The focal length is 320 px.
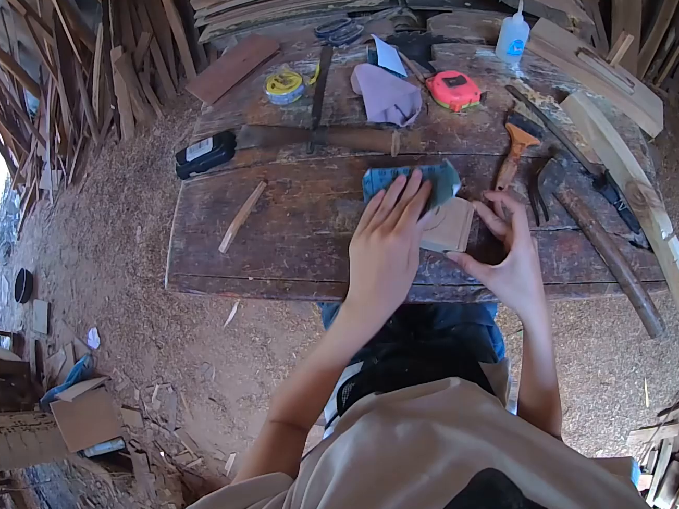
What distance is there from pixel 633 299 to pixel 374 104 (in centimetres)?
45.8

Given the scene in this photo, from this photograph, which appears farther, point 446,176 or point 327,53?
point 327,53

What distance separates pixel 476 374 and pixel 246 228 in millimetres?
446

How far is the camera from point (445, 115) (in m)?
0.414

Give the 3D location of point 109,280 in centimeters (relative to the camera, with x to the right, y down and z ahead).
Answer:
(-128.0, 14.0, 142.3)

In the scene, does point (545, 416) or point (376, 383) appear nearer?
point (545, 416)

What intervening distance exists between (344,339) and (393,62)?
411mm

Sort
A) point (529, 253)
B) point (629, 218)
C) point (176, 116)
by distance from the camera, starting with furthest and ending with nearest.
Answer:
point (176, 116), point (629, 218), point (529, 253)

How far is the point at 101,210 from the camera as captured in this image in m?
1.564

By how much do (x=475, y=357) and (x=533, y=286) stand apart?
0.284m

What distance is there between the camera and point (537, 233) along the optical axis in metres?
0.358

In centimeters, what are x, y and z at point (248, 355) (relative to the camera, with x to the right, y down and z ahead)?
(-38.7, 41.8, 125.3)

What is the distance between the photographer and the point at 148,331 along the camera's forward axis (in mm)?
1323

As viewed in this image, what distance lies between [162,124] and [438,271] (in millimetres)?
1906

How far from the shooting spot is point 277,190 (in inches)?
16.54

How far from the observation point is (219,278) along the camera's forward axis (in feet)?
1.327

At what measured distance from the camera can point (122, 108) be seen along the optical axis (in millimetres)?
1547

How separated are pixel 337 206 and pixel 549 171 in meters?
0.287

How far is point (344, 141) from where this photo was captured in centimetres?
41.0

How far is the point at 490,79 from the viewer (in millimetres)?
424

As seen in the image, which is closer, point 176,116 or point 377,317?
point 377,317

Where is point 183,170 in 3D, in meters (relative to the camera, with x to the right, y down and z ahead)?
(-0.245, -0.130, 0.445)

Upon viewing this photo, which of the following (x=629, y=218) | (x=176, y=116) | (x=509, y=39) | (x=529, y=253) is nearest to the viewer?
(x=529, y=253)
